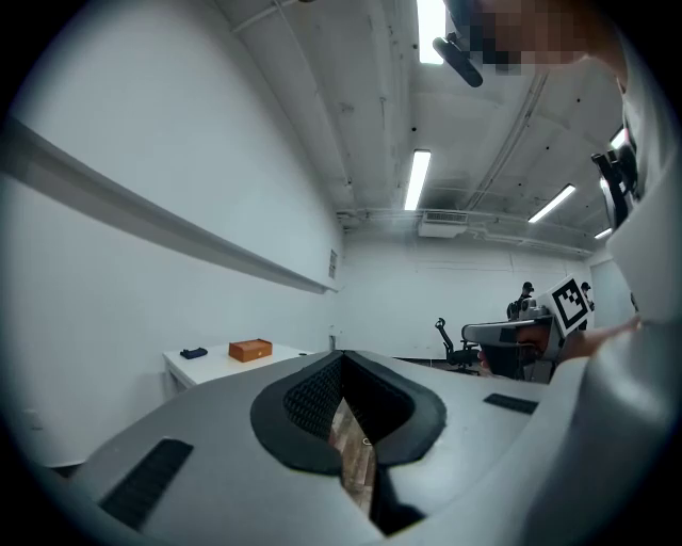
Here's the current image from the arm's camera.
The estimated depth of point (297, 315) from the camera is 2.26 m.
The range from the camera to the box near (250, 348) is 0.82 m.
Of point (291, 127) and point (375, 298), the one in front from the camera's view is point (291, 127).
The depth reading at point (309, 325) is 2.61 m.
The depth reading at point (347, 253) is 4.00 m.
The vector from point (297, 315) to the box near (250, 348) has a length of 1.45 m.
